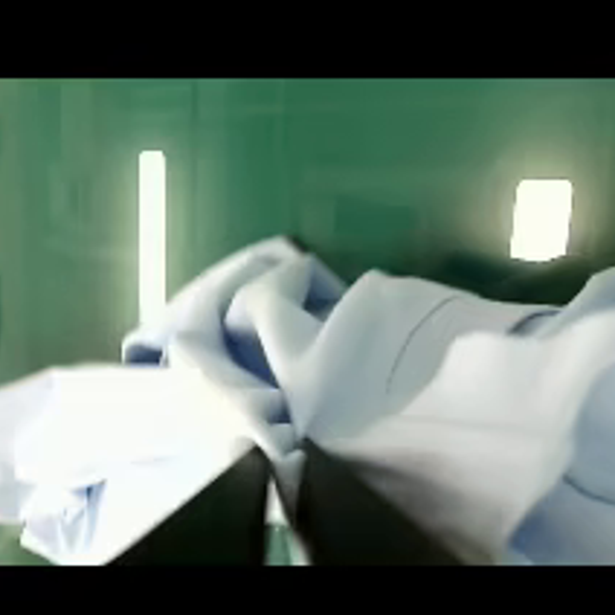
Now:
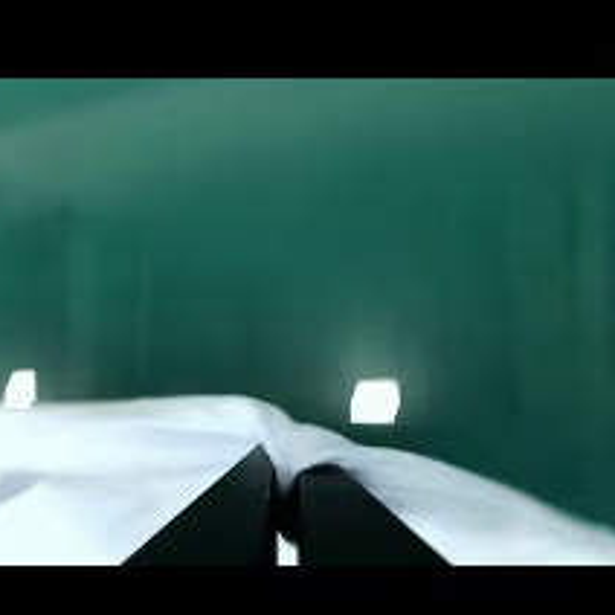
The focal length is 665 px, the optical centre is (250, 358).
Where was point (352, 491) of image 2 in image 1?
on the gripper
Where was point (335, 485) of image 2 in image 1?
on the gripper
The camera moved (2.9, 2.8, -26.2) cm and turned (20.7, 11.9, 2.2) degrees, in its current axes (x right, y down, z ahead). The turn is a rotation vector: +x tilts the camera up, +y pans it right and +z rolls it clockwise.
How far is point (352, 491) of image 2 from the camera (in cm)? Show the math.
In image 1: it moves with the camera, so can't triangulate
Depth by eye ~ 13.4 cm
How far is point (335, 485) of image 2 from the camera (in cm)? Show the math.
In image 1: it moves with the camera, so can't triangulate
Depth by eye ~ 13.6 cm
